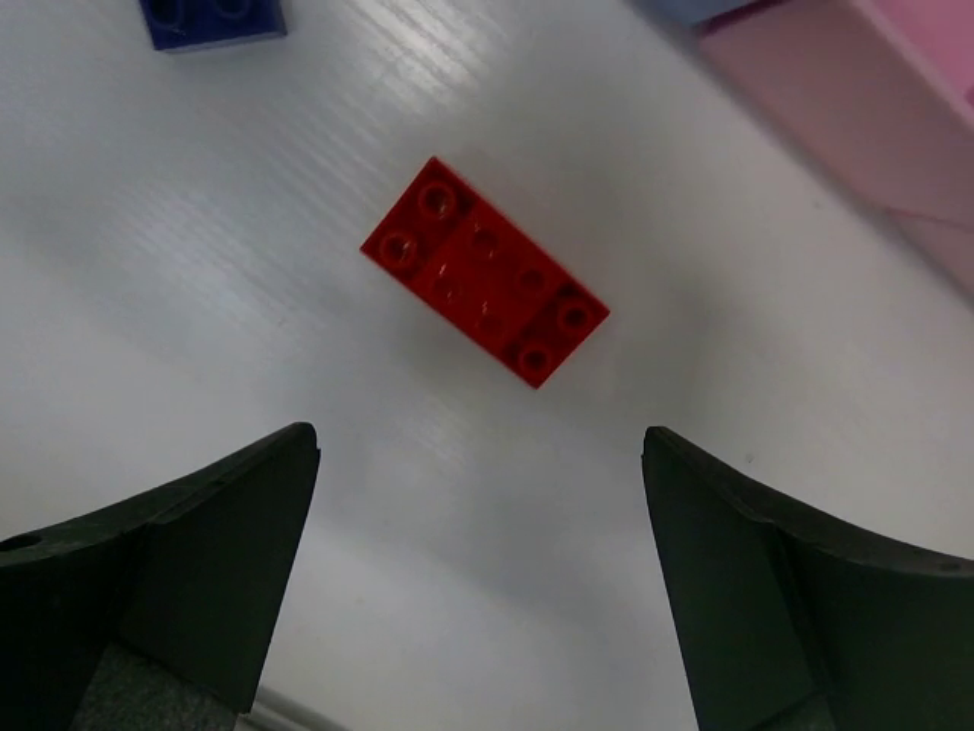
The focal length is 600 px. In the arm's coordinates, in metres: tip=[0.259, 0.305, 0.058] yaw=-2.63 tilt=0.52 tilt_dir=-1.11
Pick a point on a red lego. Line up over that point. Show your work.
Red lego: pixel (445, 242)
Where the gripper would land: (479, 374)
Gap right in the picture ≈ -0.008 m
Gap up in the picture ≈ 0.045 m
Picture right, in the arm's axes = (cos(yaw), sin(yaw)) = (cos(-2.63), sin(-2.63)) = (-0.872, -0.490)
Picture up, in the arm's axes = (-sin(yaw), cos(yaw)) = (0.490, -0.872)
Move = gap right * picture right + gap up * picture up = -0.008 * (-0.872, -0.490) + 0.045 * (0.490, -0.872) = (0.029, -0.035) m
Target = tip + move = (0.259, 0.305) + (0.029, -0.035) = (0.288, 0.270) m
Distance to move = sqrt(0.029^2 + (-0.035)^2) = 0.045 m
Lined up before moving (within 0.02 m)? 0.045 >= 0.02, so no
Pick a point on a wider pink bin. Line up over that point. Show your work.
Wider pink bin: pixel (868, 79)
Where the gripper would land: (479, 374)
Gap right in the picture ≈ 0.073 m
Gap up in the picture ≈ 0.081 m
Picture right, in the arm's axes = (cos(yaw), sin(yaw)) = (cos(-2.63), sin(-2.63)) = (-0.872, -0.490)
Picture up, in the arm's axes = (-sin(yaw), cos(yaw)) = (0.490, -0.872)
Move = gap right * picture right + gap up * picture up = 0.073 * (-0.872, -0.490) + 0.081 * (0.490, -0.872) = (-0.024, -0.106) m
Target = tip + move = (0.259, 0.305) + (-0.024, -0.106) = (0.235, 0.199) m
Distance to move = sqrt((-0.024)^2 + (-0.106)^2) = 0.109 m
Lined up before moving (within 0.02 m)? 0.109 >= 0.02, so no
